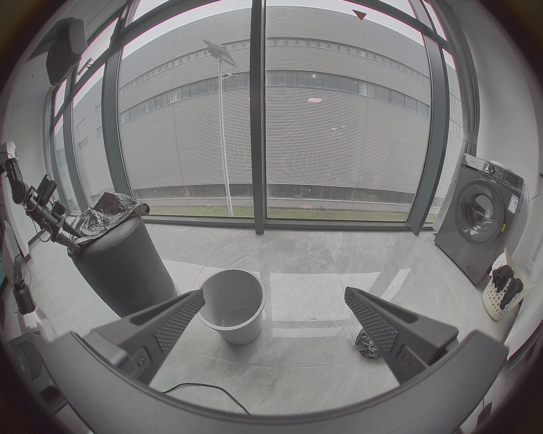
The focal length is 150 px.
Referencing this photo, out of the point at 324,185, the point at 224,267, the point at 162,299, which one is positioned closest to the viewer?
the point at 162,299

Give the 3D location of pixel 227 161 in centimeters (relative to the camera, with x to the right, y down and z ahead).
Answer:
(-32.7, -41.6, 103.0)

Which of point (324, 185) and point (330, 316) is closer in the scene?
point (330, 316)

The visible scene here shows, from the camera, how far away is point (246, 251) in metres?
0.942

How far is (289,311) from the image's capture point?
1.955 ft

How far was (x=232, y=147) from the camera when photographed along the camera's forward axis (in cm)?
98.0

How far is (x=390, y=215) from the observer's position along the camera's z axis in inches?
44.97

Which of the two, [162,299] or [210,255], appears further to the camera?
[210,255]

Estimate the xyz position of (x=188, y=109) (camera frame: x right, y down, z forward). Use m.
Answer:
(-0.611, -0.795, 0.844)

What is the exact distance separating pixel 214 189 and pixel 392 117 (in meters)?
1.509

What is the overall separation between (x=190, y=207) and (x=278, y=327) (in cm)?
116.2

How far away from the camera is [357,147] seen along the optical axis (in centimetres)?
90.7

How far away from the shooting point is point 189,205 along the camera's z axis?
3.962 ft

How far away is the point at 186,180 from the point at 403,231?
2.033 metres

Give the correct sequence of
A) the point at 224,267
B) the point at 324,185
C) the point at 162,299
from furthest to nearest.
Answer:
the point at 324,185 → the point at 224,267 → the point at 162,299

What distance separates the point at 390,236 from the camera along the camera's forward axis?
1.062m

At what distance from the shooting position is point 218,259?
2.871 feet

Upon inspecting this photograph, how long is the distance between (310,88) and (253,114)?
42.0cm

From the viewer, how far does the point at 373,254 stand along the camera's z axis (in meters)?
0.885

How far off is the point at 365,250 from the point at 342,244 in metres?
0.175

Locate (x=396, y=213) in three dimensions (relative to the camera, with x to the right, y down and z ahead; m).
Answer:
(1.179, -0.033, 1.134)

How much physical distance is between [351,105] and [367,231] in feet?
3.264

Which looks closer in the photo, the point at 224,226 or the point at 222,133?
the point at 222,133
